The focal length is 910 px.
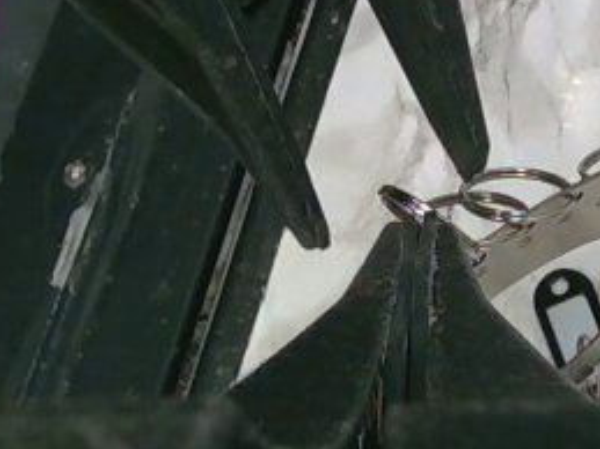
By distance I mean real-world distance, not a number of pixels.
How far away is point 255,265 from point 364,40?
0.338 feet

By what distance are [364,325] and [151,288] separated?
0.971 feet

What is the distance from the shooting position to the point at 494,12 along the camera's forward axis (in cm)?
35.5

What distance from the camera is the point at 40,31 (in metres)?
0.463

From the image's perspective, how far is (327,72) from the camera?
15.17 inches

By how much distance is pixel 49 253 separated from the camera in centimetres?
41.7

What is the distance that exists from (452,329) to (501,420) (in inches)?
2.61

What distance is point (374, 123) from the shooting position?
366 millimetres

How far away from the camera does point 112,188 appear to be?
0.414 meters

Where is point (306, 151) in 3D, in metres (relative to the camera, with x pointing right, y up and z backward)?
(0.004, 0.030, -0.381)

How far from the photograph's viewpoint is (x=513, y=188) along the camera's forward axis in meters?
0.332

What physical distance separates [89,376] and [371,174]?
0.140 metres

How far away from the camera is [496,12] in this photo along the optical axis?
35.5 cm

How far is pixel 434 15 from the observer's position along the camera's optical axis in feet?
0.493

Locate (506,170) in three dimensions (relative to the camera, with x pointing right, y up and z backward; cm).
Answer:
(7.4, 1.9, -32.0)

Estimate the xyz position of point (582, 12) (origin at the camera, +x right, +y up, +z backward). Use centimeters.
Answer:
(11.0, 8.2, -33.8)

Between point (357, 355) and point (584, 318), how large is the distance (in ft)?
0.760
